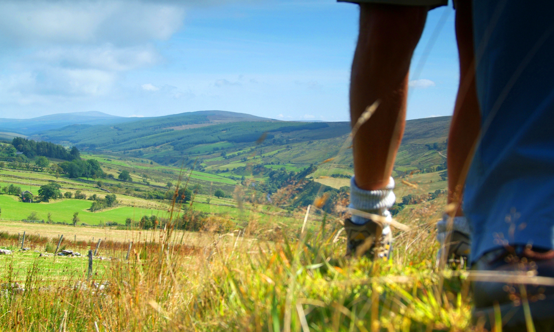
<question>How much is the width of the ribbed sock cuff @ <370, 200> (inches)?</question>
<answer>My estimate is 3.9 in.</answer>
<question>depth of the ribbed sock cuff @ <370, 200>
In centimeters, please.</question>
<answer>It's roughly 106.0 cm from the lens.</answer>
